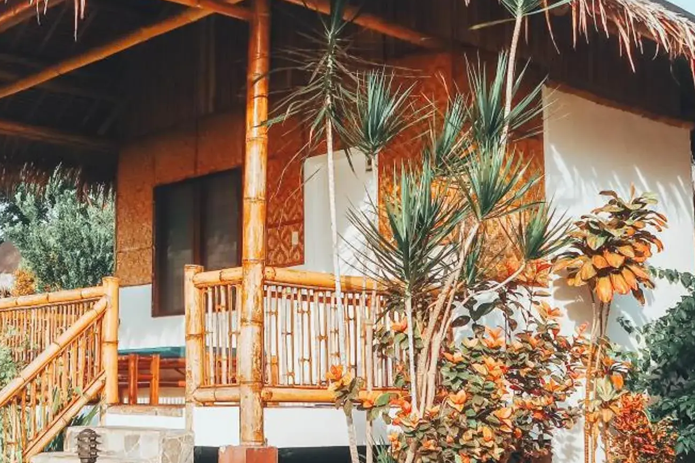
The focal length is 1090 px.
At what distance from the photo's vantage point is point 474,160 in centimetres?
631

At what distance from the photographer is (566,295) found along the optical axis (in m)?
8.39

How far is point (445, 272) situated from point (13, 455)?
315 cm

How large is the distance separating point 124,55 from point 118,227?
177cm

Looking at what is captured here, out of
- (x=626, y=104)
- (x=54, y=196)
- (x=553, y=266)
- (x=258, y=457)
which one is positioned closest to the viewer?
(x=258, y=457)

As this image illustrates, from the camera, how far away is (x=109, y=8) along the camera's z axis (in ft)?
29.6

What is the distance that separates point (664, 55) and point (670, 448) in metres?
3.43

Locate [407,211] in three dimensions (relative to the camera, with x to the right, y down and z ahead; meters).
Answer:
(0.32, -0.11, 6.07)

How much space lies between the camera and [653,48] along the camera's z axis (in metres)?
9.25

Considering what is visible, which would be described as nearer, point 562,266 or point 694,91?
point 562,266

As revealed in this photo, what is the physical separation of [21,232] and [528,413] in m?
12.9

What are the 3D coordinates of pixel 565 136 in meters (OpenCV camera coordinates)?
(1.67, -0.73, 8.74)

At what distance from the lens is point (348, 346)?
6892 millimetres

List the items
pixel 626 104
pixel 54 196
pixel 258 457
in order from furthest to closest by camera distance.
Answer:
1. pixel 54 196
2. pixel 626 104
3. pixel 258 457

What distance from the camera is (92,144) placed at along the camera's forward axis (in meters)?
10.8

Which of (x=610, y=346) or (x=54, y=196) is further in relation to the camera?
(x=54, y=196)

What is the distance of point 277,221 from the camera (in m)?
9.16

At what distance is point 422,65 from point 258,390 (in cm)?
308

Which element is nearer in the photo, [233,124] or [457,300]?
[457,300]

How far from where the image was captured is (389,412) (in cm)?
661

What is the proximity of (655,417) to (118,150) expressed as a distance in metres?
5.82

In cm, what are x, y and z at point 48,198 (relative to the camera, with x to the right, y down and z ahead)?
(-505, -56, 1792)

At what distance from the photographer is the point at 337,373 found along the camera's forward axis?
20.8 feet
